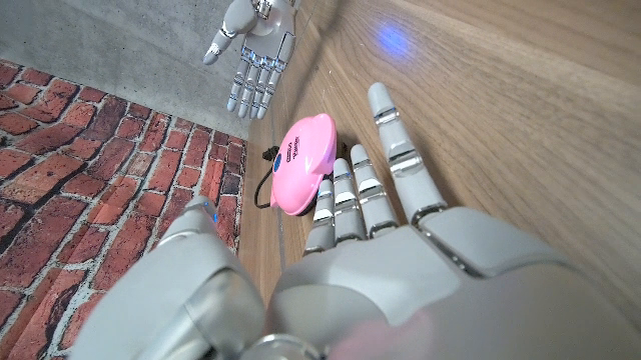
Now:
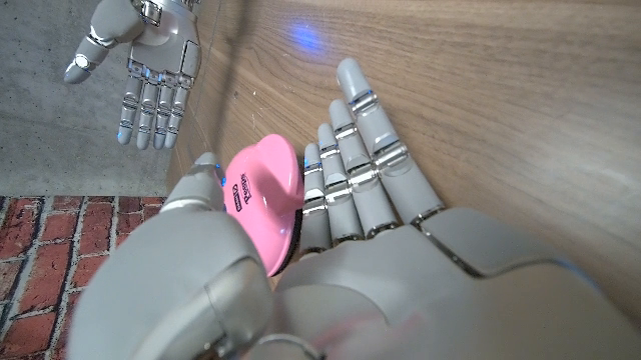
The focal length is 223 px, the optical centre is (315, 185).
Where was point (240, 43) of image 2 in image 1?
[332, 23]
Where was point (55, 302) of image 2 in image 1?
[166, 190]
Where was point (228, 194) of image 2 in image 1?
[285, 148]
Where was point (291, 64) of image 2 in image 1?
[363, 54]
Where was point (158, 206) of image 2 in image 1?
[239, 147]
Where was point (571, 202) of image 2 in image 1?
[506, 219]
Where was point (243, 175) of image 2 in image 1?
[297, 138]
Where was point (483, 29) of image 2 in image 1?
[506, 66]
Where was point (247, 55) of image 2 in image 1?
[334, 36]
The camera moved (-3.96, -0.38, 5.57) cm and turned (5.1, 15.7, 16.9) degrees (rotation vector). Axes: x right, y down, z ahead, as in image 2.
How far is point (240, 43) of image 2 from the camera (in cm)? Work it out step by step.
In image 1: (332, 23)
Lens distortion: small, but non-square pixels can throw off triangulation
Depth ≈ 42.4 cm
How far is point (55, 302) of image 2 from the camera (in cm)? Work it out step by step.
In image 1: (166, 190)
Lens distortion: small, but non-square pixels can throw off triangulation
Depth ≈ 47.1 cm
